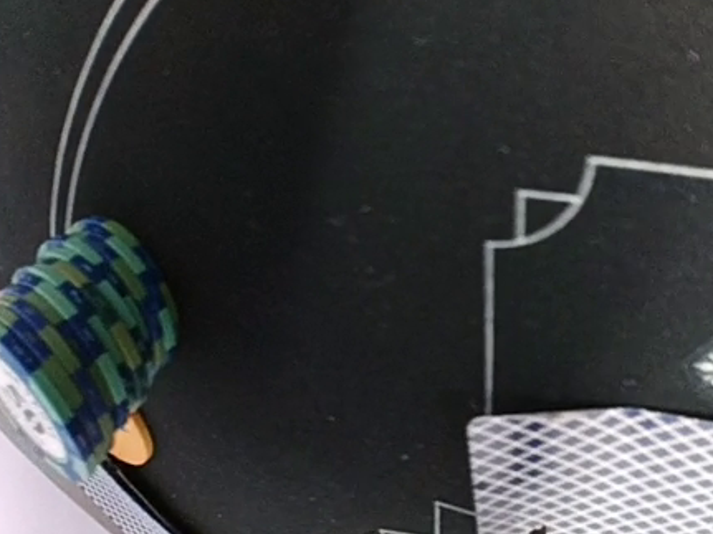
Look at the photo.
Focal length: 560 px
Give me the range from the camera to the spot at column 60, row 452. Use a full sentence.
Looking through the camera, the spot at column 60, row 452 is about 9.9 cm away.
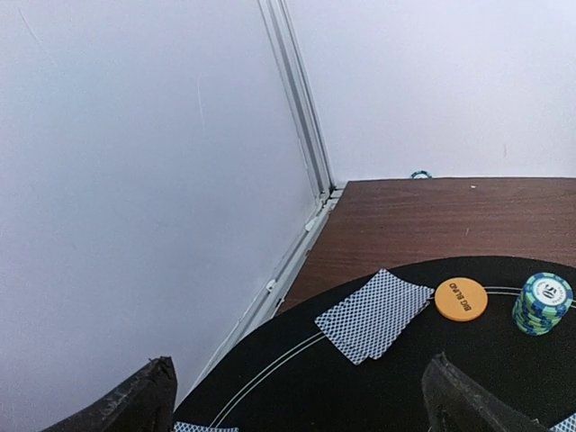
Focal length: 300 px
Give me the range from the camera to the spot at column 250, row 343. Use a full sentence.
Looking through the camera, the spot at column 250, row 343 is about 26.0 cm away.
